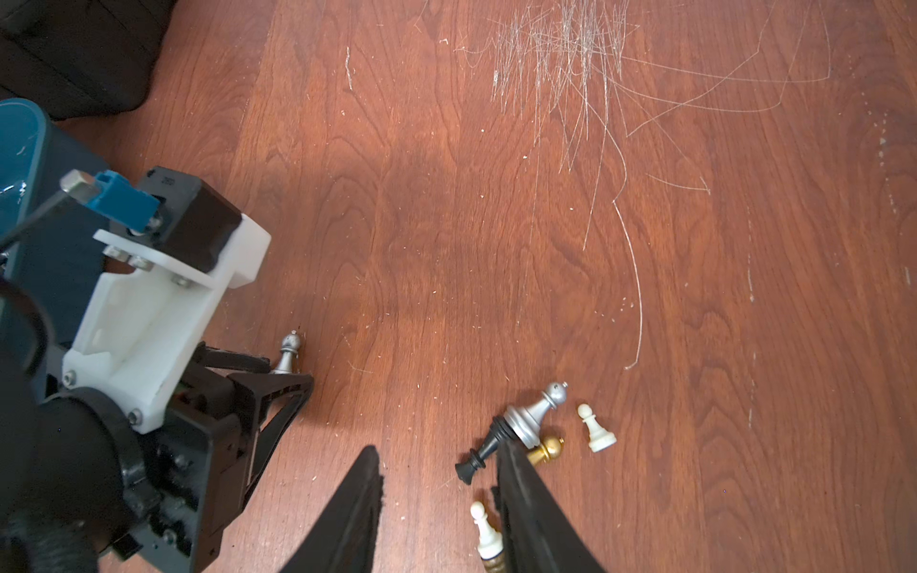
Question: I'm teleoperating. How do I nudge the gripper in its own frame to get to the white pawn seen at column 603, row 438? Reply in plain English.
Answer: Move 9 cm right, 7 cm down and 7 cm forward.

